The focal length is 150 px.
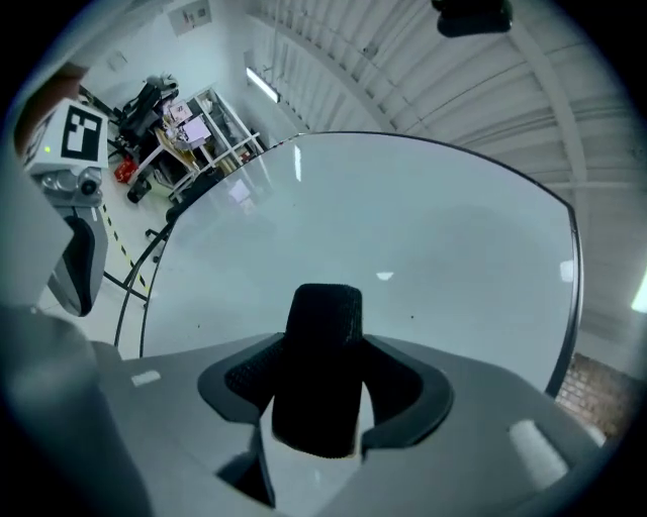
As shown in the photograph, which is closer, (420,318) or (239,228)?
(420,318)

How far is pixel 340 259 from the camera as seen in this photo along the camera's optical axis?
17.0cm

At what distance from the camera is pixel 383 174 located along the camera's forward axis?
0.807 feet

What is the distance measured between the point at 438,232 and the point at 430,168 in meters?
0.17

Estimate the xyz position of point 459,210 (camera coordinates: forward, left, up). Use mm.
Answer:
(156, -173, 63)

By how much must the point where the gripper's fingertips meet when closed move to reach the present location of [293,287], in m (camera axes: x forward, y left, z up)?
(0.060, 0.029, 0.022)

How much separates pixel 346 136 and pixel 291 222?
462 millimetres

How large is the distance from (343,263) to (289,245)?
84 mm

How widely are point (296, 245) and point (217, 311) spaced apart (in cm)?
14.4

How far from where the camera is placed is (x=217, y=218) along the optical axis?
14.66 inches

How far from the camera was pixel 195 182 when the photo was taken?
131.1 centimetres

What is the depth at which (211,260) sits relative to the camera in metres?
0.26

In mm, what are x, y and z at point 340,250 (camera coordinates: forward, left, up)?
(176, -16, 9)

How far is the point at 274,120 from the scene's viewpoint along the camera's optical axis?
2939mm

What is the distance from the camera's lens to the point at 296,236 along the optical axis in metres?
0.21

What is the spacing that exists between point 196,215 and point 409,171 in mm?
722

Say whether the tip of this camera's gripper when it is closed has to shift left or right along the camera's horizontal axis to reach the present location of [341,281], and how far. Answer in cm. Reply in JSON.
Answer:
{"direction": "right", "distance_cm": 2.2}

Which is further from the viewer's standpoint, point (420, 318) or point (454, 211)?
point (454, 211)

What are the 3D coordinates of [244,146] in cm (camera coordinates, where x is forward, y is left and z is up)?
(270.8, 181.8, 249.9)

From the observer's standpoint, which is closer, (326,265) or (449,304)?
(449,304)

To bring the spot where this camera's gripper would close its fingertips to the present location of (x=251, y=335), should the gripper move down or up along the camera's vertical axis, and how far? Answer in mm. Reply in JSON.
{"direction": "down", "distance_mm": 31}

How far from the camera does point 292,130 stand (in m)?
3.01

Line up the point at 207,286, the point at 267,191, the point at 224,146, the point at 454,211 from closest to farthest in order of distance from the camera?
the point at 454,211
the point at 207,286
the point at 267,191
the point at 224,146

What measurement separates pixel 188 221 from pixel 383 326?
76.2 cm

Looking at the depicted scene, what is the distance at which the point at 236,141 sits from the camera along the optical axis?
298.2 centimetres

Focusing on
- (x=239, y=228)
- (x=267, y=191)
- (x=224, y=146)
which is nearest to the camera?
(x=239, y=228)

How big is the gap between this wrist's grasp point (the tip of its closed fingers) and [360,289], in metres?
0.06
